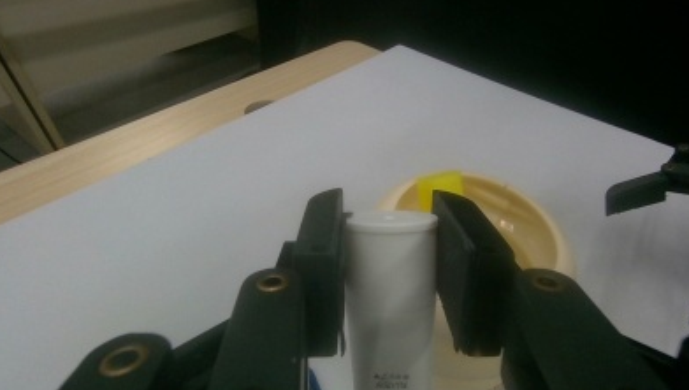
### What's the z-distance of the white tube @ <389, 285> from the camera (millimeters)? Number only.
93

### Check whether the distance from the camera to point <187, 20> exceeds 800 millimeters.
Yes

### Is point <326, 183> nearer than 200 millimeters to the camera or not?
No

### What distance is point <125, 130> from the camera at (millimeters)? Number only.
424

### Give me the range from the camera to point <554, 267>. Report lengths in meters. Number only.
0.169

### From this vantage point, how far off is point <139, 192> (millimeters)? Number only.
325

